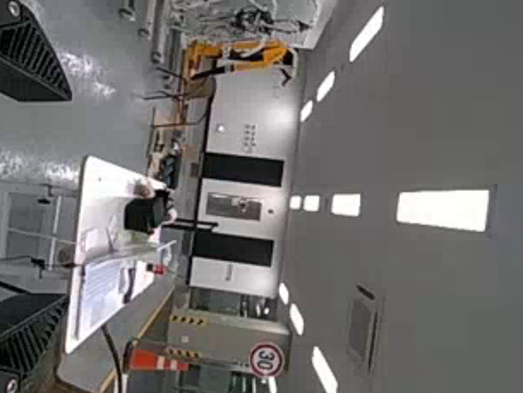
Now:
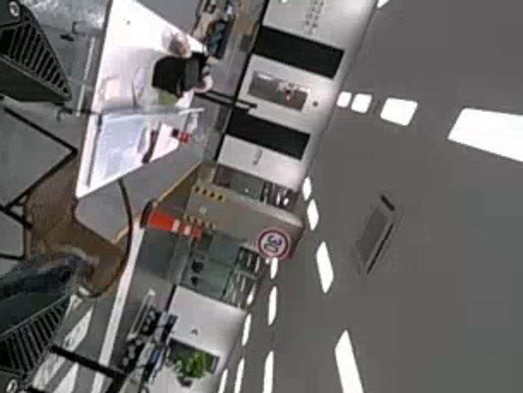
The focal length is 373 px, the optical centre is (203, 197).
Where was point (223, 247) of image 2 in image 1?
[214, 377]
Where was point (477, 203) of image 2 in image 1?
[444, 274]
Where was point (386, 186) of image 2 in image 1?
[360, 275]
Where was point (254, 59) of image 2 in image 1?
[205, 182]
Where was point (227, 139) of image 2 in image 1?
[195, 261]
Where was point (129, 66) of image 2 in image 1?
[103, 216]
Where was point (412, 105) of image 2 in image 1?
[357, 197]
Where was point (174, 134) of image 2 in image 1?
[149, 268]
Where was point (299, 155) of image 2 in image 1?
[268, 262]
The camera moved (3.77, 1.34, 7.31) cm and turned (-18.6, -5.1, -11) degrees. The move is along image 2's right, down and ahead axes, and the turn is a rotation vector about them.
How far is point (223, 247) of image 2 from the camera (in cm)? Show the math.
Same point in image 1: (214, 377)
Lens distortion: small
With the camera's turn undone = (214, 377) rotated by (18.6, 5.1, 11) degrees = (224, 247)
Shift in x = 224 - 223 = 1 px, too small to triangulate
Estimated depth ≈ 1008.5 cm
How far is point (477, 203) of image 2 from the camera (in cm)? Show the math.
Same point in image 1: (444, 274)
Lens distortion: small
With the camera's turn undone = (444, 274) rotated by (18.6, 5.1, 11) degrees = (476, 202)
Shift in x = 476 - 477 = -1 px, too small to triangulate
Estimated depth ≈ 256.2 cm
